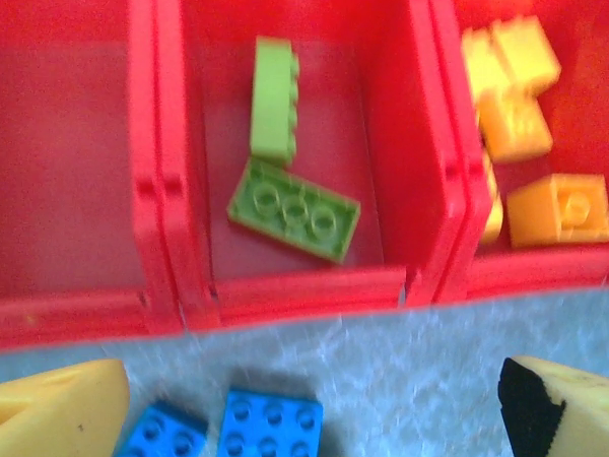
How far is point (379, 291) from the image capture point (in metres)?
0.192

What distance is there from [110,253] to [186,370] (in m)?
0.075

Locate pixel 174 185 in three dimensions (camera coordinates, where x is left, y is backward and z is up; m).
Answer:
(0.048, -0.148, 0.016)

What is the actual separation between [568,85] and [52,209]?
30.9 centimetres

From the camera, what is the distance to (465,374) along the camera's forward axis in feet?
0.757

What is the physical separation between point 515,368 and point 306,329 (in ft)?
0.485

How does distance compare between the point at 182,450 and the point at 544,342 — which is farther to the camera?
the point at 544,342

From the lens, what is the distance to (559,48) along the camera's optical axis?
0.806 feet

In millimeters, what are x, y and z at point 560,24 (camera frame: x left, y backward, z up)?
(-155, -240, 123)

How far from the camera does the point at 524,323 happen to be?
0.794 feet

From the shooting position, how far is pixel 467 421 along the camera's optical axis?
0.225 m

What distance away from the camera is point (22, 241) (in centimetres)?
20.8

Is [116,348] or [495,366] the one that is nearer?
[116,348]

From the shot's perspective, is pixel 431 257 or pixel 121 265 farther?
pixel 121 265

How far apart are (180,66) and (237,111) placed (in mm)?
82

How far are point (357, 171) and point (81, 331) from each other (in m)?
0.167

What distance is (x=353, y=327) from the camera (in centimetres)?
22.7

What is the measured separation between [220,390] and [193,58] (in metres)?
0.170

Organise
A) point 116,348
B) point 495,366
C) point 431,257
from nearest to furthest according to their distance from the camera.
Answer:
point 431,257, point 116,348, point 495,366

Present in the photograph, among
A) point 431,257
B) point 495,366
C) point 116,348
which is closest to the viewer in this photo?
point 431,257

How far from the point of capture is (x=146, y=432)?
0.185 metres

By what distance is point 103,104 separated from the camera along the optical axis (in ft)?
0.748

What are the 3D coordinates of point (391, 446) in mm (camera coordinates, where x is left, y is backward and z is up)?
(-48, -217, -120)
